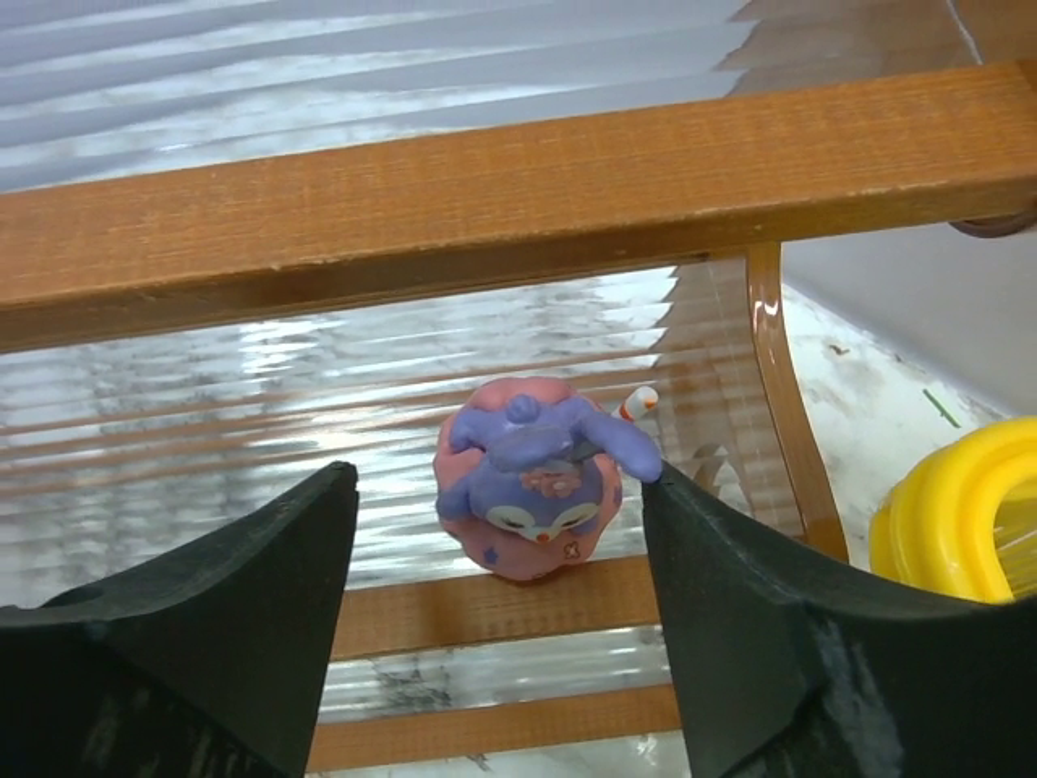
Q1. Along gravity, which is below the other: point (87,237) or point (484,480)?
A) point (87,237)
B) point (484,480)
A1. B

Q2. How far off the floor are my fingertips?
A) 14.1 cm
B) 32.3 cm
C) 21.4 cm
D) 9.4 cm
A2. C

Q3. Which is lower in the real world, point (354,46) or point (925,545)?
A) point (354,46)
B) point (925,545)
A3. A

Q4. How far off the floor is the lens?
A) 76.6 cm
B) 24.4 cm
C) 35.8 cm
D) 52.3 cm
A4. C

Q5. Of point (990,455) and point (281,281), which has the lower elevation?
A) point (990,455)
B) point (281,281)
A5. A

